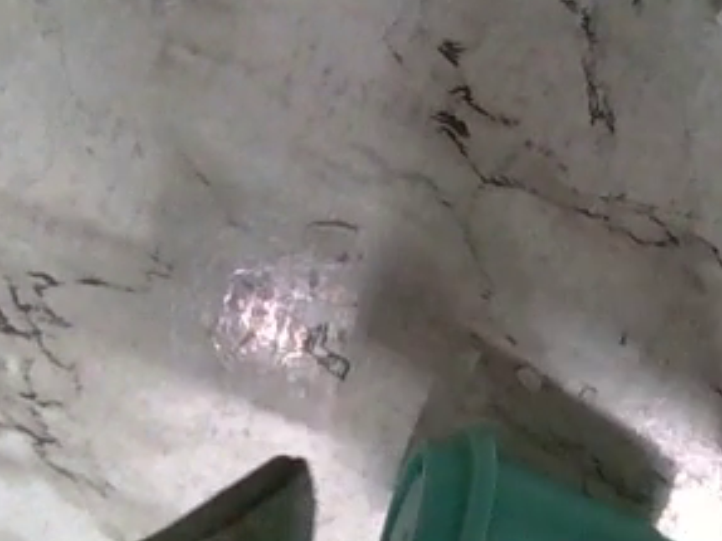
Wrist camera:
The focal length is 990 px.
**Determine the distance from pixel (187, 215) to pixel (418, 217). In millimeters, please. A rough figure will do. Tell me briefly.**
Close to 35 mm.

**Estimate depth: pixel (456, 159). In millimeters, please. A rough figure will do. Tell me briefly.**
142 mm.

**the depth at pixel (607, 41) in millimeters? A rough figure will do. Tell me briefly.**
That's 132 mm.

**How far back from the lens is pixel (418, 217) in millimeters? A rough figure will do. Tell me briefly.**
I'd estimate 147 mm.

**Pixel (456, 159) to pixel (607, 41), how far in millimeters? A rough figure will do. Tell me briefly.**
They're about 27 mm apart.

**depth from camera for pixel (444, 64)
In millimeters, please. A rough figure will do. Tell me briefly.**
Looks like 138 mm.

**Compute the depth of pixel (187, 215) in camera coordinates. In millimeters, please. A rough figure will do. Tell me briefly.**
It's about 155 mm away.

